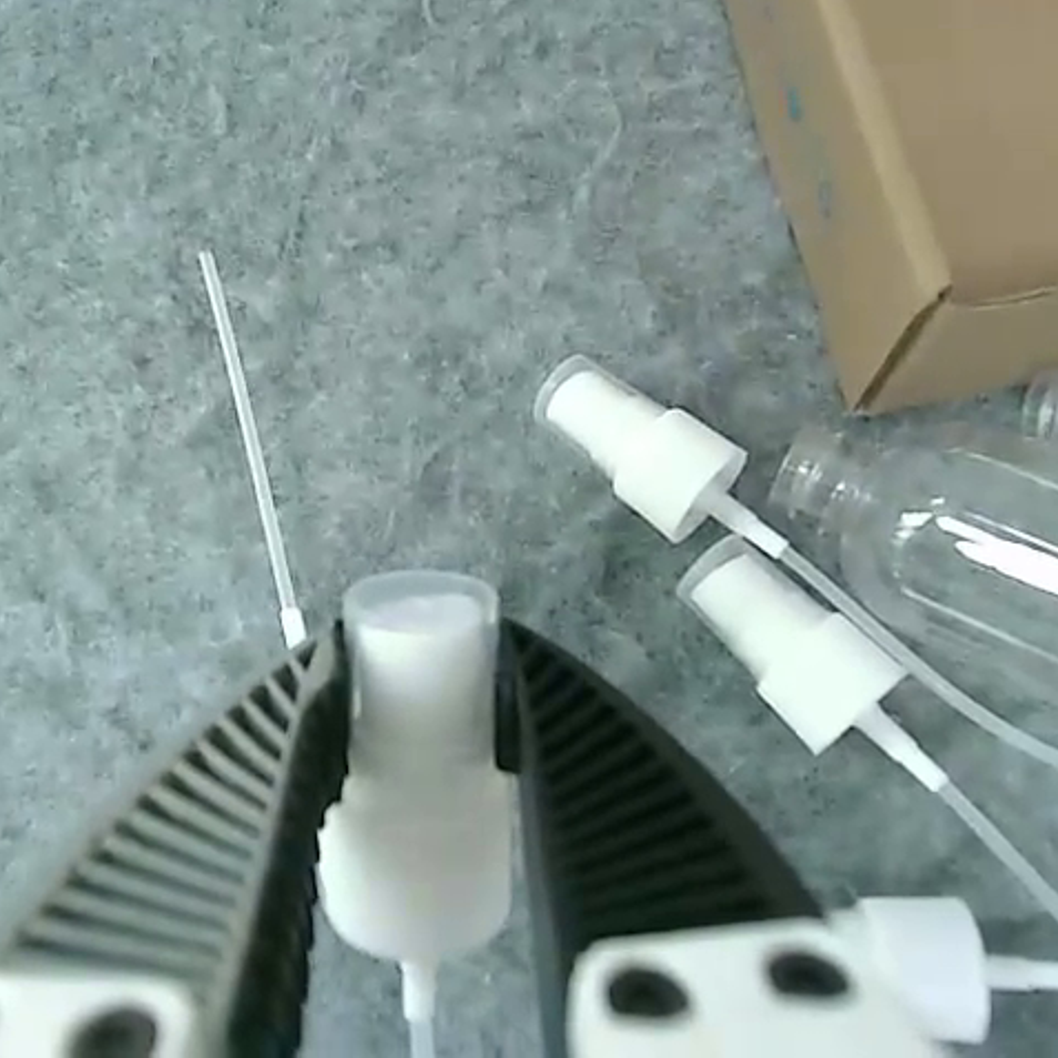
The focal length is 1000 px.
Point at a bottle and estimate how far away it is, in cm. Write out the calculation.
Pixel: (1025, 564)
Endpoints: (960, 671), (1033, 443)
Size in pixels = sqrt((1033 - 960)**2 + (671 - 443)**2) = 239 px
Actual size ~ 4.7 cm
Distance = focal length * actual size / size in pixels = 1000 * 4.7 / 239 = 19.7 cm
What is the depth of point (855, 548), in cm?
19.1
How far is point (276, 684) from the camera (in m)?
0.12
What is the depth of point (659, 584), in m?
0.20
